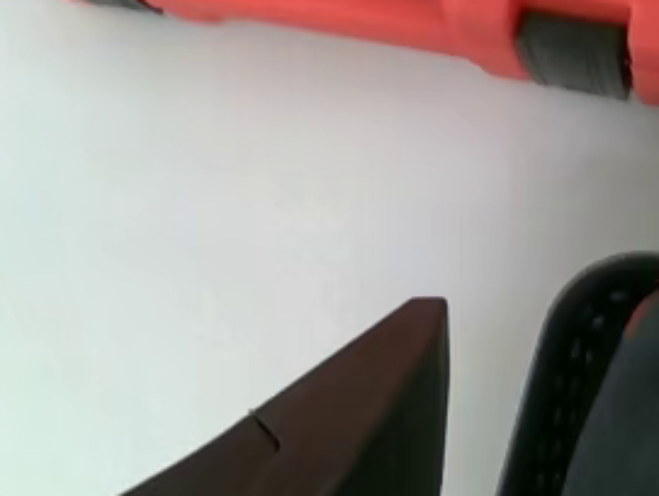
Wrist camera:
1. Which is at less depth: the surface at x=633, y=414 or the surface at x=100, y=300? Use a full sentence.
In this photo, of the surface at x=633, y=414 and the surface at x=100, y=300, the one closer to the camera is the surface at x=633, y=414.
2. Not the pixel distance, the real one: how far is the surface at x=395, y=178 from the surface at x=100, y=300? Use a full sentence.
The distance of the surface at x=395, y=178 from the surface at x=100, y=300 is about 11.6 centimeters.
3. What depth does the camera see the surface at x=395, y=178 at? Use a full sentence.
In camera coordinates, the surface at x=395, y=178 has a depth of 32.7 centimeters.
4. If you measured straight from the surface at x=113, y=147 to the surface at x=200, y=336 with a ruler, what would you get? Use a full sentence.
In the real scene, the surface at x=113, y=147 and the surface at x=200, y=336 are separated by 8.3 centimeters, point to point.
